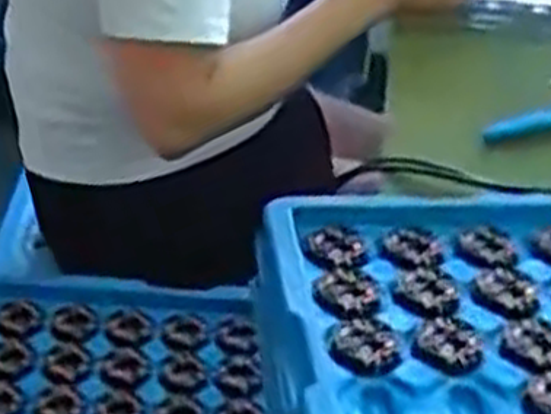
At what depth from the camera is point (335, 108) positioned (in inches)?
54.13

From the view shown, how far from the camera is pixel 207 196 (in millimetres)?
1164

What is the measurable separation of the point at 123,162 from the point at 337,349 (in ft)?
1.655

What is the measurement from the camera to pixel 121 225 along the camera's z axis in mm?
1161

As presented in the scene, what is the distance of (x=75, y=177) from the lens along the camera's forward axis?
98.9 centimetres

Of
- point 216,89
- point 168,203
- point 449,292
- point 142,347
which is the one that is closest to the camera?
point 449,292

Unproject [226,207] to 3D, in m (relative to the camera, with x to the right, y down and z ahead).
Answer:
(-0.054, 0.001, 1.188)

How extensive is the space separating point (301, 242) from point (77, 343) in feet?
0.721

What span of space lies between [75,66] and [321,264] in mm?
420

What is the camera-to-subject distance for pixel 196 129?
0.924 m

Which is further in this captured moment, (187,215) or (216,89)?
(187,215)

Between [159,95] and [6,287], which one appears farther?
[159,95]

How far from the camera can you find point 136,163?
971 millimetres

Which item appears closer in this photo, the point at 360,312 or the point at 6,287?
the point at 360,312

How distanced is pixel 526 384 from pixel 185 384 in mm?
266

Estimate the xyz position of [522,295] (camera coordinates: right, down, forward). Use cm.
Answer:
(12.0, 4.3, 54.4)

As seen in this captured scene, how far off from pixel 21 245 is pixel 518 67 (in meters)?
0.560

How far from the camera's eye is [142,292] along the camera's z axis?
0.763 meters

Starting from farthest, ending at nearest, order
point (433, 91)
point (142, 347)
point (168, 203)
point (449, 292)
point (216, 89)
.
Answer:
1. point (168, 203)
2. point (433, 91)
3. point (216, 89)
4. point (142, 347)
5. point (449, 292)

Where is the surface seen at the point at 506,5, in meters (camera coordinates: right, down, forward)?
(0.199, -0.175, 0.962)

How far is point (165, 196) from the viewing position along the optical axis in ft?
3.781

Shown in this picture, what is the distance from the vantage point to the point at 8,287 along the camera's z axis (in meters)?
0.744

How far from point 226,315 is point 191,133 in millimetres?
236
